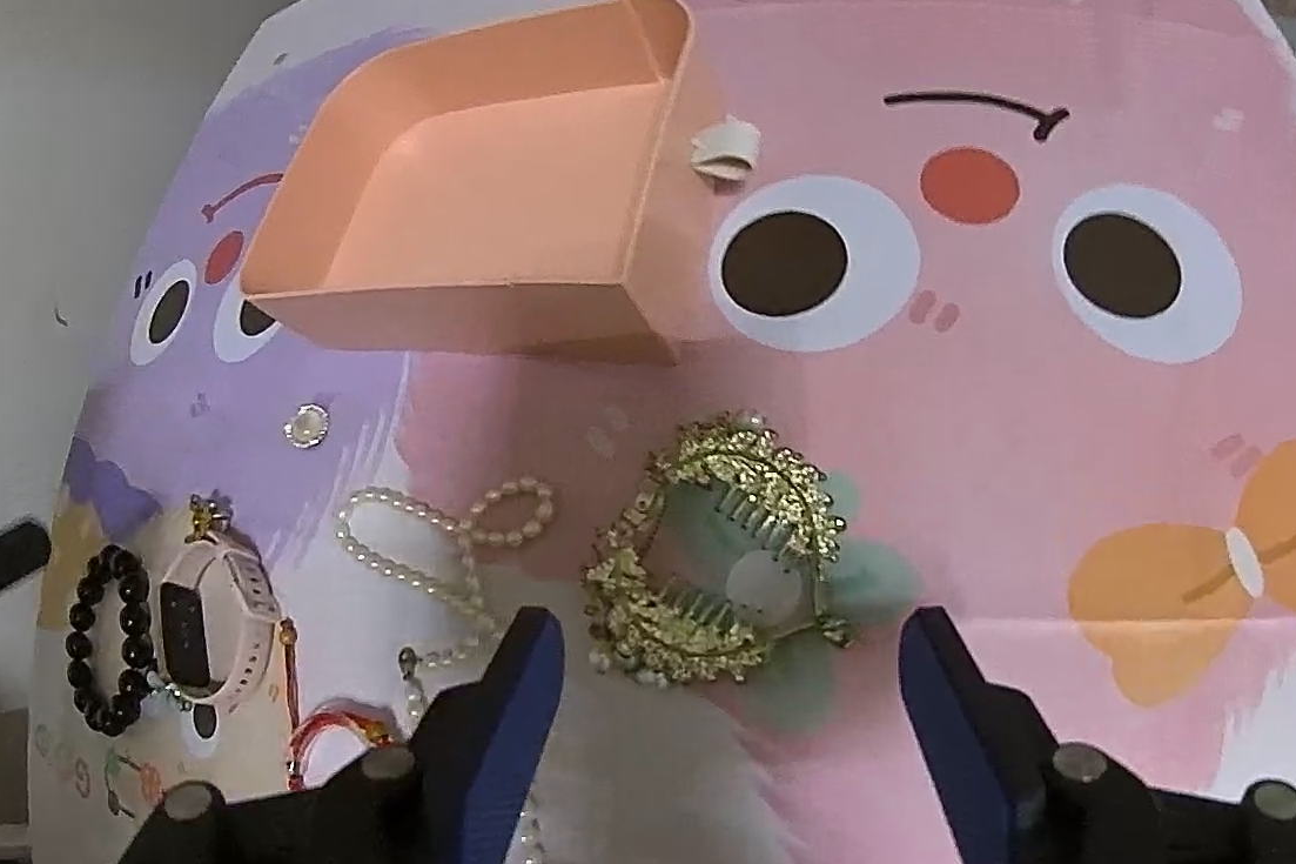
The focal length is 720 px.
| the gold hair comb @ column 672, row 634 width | 6.9 cm. |
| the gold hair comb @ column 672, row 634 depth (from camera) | 18.9 cm. |
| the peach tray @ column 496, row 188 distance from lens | 26.8 cm. |
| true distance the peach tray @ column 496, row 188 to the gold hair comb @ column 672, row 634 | 19.0 cm. |
